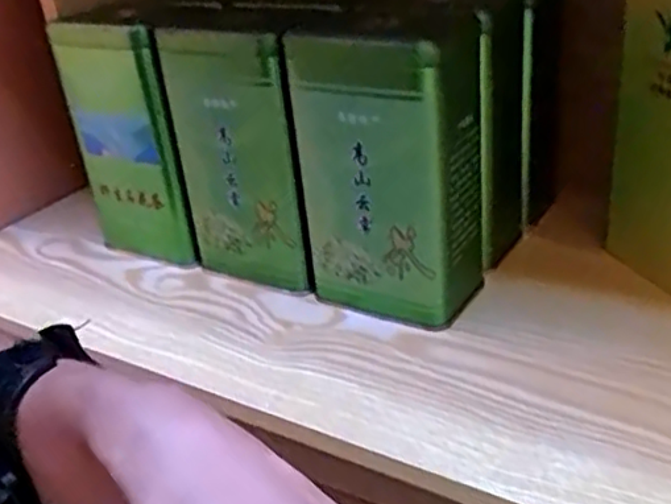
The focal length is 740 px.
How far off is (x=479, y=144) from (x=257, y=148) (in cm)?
14.6

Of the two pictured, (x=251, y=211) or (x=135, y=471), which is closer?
(x=135, y=471)

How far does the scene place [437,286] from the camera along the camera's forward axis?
1.523 feet

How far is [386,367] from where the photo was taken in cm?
45.3

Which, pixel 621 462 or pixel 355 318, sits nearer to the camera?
pixel 621 462

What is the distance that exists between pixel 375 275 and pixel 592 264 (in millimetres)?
177

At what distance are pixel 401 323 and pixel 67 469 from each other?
10.91 inches

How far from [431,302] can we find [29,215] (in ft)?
1.371

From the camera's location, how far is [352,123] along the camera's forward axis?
0.444 metres

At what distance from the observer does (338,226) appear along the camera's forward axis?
1.594 ft

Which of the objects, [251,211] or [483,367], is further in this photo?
[251,211]

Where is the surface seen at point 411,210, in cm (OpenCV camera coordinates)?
(4.6, -2.5, 44.7)

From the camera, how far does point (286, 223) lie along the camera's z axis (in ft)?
1.683

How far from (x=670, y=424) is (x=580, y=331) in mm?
100

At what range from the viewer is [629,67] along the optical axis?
1.583 ft

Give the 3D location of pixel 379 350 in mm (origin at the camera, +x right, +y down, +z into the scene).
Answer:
(28, 62, 471)

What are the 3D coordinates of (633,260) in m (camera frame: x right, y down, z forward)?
(0.213, 0.006, 0.522)

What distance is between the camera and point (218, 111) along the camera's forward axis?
497 mm

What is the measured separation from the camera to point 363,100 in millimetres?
431

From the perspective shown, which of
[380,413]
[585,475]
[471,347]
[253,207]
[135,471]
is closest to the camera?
[135,471]

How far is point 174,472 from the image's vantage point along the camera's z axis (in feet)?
0.671

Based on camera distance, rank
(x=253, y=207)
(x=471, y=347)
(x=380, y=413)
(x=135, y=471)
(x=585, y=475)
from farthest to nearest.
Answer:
(x=253, y=207), (x=471, y=347), (x=380, y=413), (x=585, y=475), (x=135, y=471)

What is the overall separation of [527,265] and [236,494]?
0.415 m
